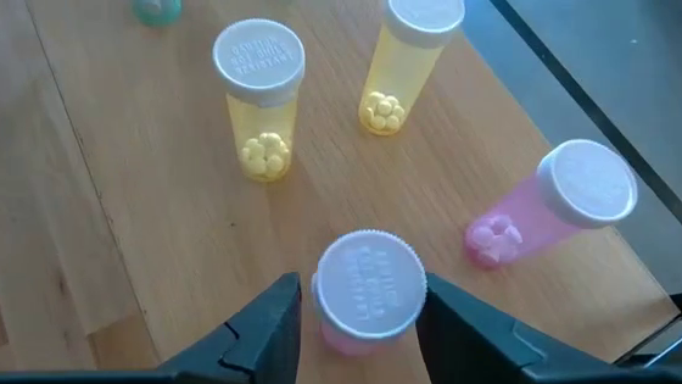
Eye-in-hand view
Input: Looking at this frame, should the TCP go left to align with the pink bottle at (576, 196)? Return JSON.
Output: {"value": false}
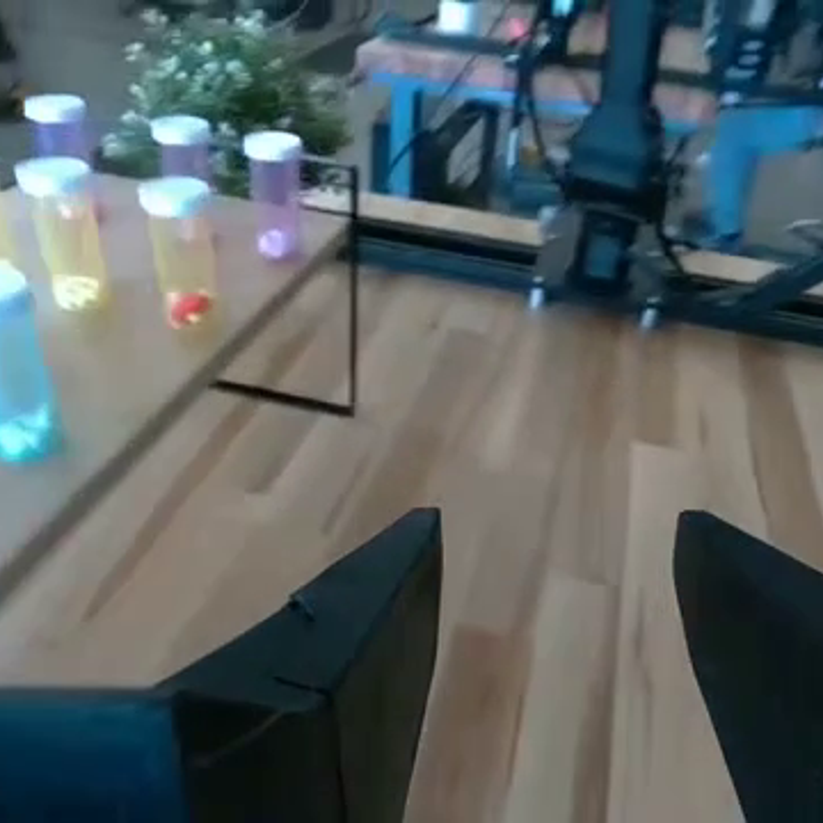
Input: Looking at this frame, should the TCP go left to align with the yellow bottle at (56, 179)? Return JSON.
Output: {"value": true}
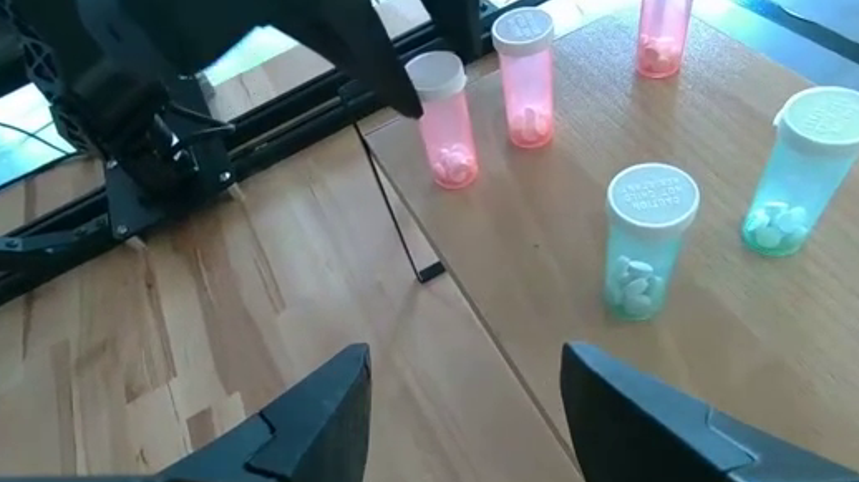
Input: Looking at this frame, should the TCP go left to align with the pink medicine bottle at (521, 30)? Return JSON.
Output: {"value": false}
